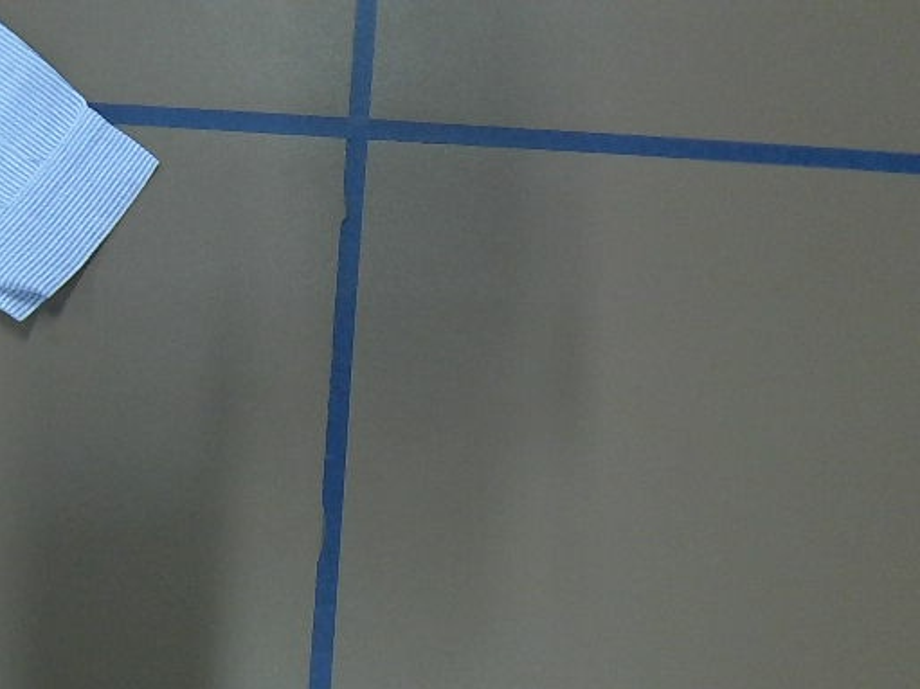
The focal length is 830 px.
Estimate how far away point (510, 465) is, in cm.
38.3
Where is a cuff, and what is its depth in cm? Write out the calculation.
Pixel: (38, 243)
Endpoints: (20, 194), (90, 253)
Apparent size = √((90 - 20)² + (253 - 194)²) = 92 px
Actual size ≈ 4.3 cm
Depth = focal length × actual size / apparent size = 830 × 4.3 / 92 = 38.8 cm
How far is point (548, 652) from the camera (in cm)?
37.6
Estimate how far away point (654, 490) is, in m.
0.383
